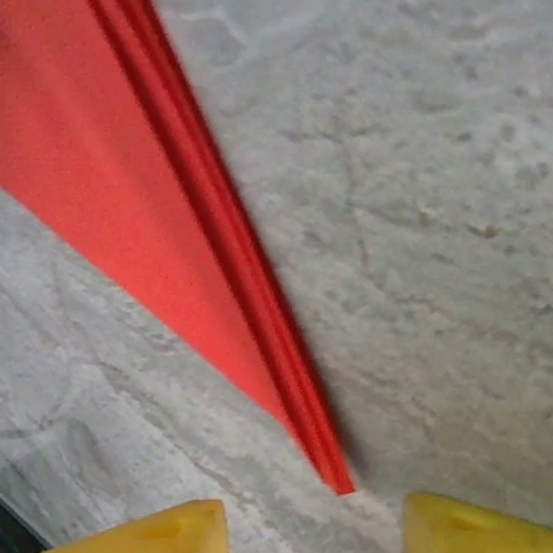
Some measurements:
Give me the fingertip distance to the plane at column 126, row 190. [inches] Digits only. 2.8
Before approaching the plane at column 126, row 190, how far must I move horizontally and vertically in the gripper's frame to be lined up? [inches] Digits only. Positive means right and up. (-1.5, 1.6)
